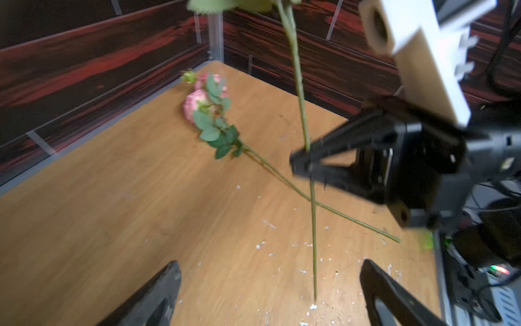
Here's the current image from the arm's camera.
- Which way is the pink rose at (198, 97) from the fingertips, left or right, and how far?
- 15.3cm left
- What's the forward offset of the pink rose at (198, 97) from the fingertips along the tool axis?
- around 36.3cm
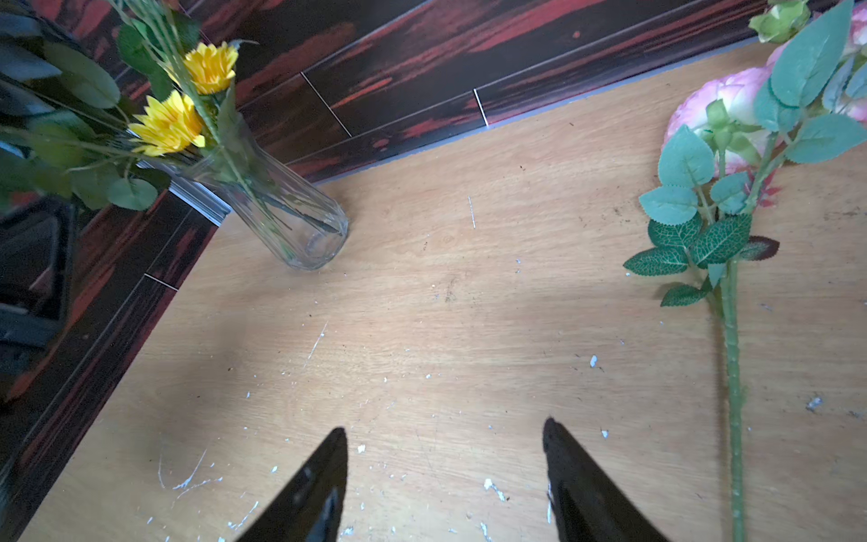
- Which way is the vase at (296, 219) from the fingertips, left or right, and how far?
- 18.6cm left
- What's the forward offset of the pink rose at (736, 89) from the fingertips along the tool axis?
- around 20.0cm
